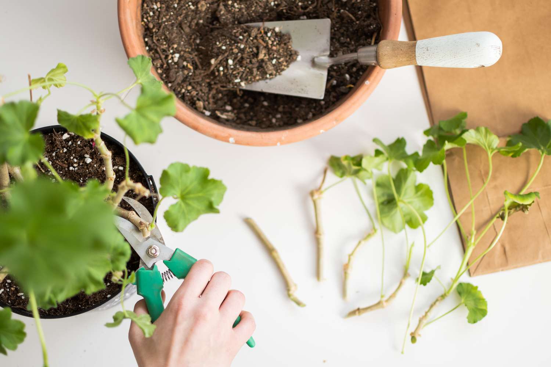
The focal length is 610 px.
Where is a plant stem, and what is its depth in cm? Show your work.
Pixel: (420, 273)
Edge pixels: (403, 353), (416, 210)
Apparent size = √((416 - 403)² + (353 - 210)²) = 144 px
True size ≈ 16.5 cm
Depth = focal length × true size / apparent size = 610 × 16.5 / 144 = 69.9 cm
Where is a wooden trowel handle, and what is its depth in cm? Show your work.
Pixel: (442, 51)
Edge pixels: (359, 55), (501, 48)
Apparent size = √((501 - 359)² + (55 - 48)²) = 142 px
True size ≈ 12.8 cm
Depth = focal length × true size / apparent size = 610 × 12.8 / 142 = 55.0 cm
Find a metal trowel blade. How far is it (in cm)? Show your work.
Pixel: (305, 65)
Edge pixels: (287, 94), (314, 20)
Apparent size = √((314 - 287)² + (94 - 20)²) = 79 px
True size ≈ 8.8 cm
Depth = focal length × true size / apparent size = 610 × 8.8 / 79 = 67.9 cm
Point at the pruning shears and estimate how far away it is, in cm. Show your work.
Pixel: (150, 259)
Edge pixels: (123, 197), (251, 347)
Apparent size = √((251 - 123)² + (347 - 197)²) = 197 px
True size ≈ 17.9 cm
Depth = focal length × true size / apparent size = 610 × 17.9 / 197 = 55.4 cm
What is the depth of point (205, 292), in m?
0.55
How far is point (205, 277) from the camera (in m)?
0.55
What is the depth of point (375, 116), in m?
0.74
